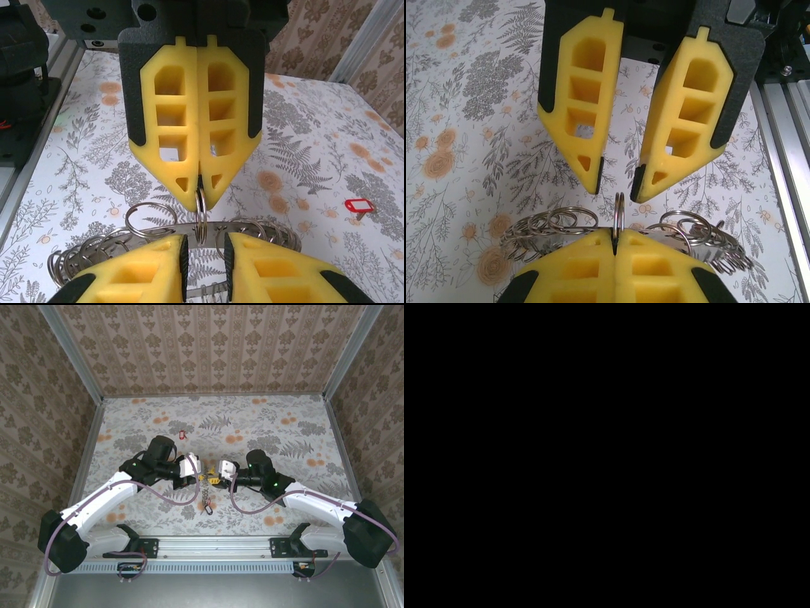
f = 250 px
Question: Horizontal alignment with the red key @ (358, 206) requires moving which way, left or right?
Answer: right

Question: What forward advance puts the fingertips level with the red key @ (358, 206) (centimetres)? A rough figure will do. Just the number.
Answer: 23

